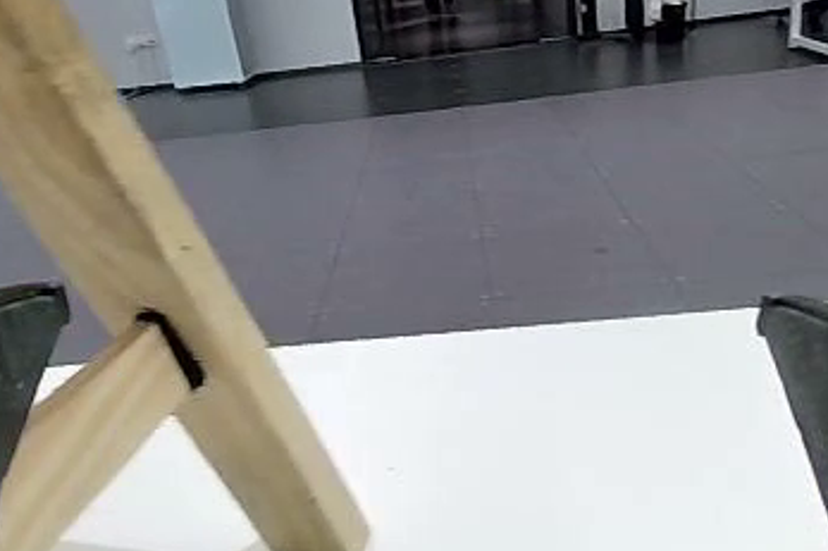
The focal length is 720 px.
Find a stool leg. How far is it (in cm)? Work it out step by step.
Location: (113, 292)
Edge pixels: (91, 306), (200, 229)
Apparent span = √((200 - 91)² + (306 - 229)²) = 133 px
Physical span ≈ 4.0 cm
Depth = focal length · physical span / apparent span = 720 · 4.0 / 133 = 21.7 cm
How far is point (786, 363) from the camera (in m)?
0.09
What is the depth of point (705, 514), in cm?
26.1
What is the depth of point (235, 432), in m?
0.23
